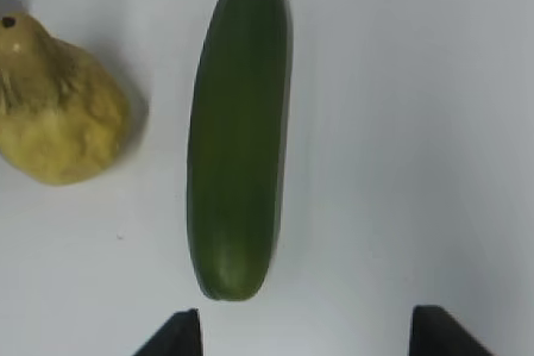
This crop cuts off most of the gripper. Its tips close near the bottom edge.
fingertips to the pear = 21.0 centimetres
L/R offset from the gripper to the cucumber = left 3.0 centimetres
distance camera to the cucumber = 29.1 centimetres
